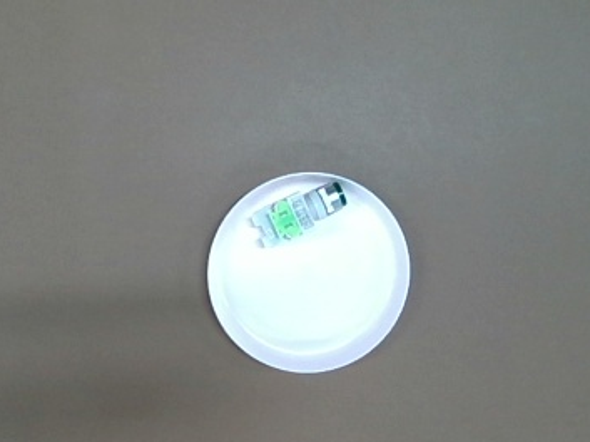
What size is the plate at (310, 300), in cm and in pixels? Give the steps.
Actual size ~ 18.5 cm
Opposite edges: (208, 272), (410, 272)
Size in pixels = 410 - 208 = 202 px
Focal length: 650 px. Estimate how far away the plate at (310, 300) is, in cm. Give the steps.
Distance = focal length * actual size / size in pixels = 650 * 18.5 / 202 = 59.5 cm
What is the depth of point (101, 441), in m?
0.64
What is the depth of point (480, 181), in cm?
58.9
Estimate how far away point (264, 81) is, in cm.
58.2
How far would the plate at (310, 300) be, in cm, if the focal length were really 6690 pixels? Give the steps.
Distance = focal length * actual size / size in pixels = 6690 * 18.5 / 202 = 612.7 cm
